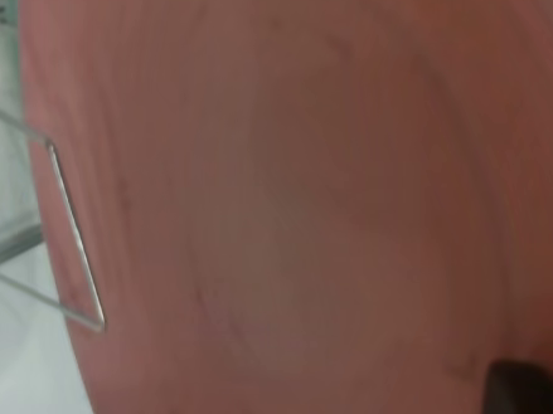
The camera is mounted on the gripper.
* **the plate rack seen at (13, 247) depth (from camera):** 31.0 centimeters.
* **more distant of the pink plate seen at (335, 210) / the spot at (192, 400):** The spot at (192, 400).
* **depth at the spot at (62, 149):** 25.8 centimeters.
